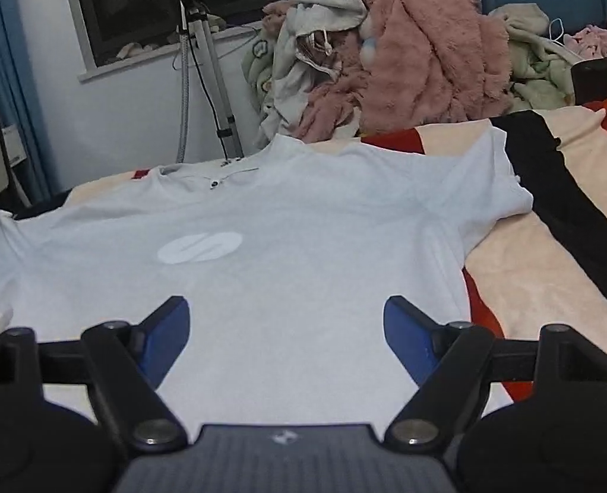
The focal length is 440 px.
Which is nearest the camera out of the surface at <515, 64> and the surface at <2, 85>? Going with the surface at <515, 64>.
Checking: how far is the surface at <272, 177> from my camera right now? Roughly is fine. Its depth is about 61cm.
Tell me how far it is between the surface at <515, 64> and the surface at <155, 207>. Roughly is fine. It's about 110cm.
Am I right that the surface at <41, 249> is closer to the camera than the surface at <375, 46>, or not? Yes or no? yes
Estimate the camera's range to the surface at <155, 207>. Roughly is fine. It's 62cm away.
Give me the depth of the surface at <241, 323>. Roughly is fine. About 37cm.
